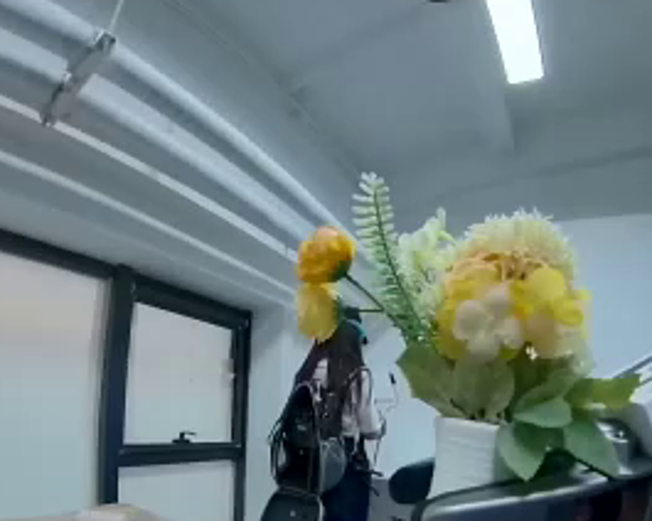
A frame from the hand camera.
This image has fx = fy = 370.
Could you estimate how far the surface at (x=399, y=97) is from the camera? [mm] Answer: Approx. 2775 millimeters
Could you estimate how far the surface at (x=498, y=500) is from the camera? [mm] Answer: Approx. 139 millimeters
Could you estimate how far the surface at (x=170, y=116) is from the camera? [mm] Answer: Approx. 1171 millimeters
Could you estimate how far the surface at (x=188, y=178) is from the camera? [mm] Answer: Approx. 1458 millimeters
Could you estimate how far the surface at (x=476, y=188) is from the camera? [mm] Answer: Approx. 3131 millimeters
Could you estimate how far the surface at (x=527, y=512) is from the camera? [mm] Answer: Approx. 135 millimeters
